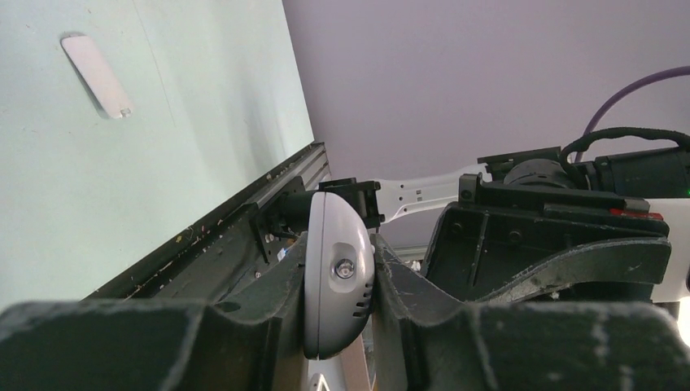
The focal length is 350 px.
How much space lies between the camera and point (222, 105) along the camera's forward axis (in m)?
0.432

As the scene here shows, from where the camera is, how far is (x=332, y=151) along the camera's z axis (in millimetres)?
802

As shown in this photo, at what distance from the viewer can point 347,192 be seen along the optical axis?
47.5 cm

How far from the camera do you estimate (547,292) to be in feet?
0.530

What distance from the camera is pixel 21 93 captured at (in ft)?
0.703

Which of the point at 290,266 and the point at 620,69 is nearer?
the point at 290,266

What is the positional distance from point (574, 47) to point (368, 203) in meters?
0.516

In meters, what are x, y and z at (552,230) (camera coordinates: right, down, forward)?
(0.101, 0.017, 0.172)

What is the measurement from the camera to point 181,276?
0.325 m

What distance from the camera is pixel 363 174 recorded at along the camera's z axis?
809 mm

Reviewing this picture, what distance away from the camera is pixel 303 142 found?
2.314 feet

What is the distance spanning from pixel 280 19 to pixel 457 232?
61.7 cm

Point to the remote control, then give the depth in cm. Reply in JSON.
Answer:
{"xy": [338, 285], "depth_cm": 9.6}

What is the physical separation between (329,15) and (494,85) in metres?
0.360

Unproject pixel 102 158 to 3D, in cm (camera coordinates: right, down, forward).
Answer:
(-18.5, -2.8, 26.3)

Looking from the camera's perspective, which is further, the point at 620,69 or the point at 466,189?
the point at 620,69

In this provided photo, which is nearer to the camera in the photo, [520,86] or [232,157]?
[232,157]

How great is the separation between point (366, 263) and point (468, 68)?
0.697 m
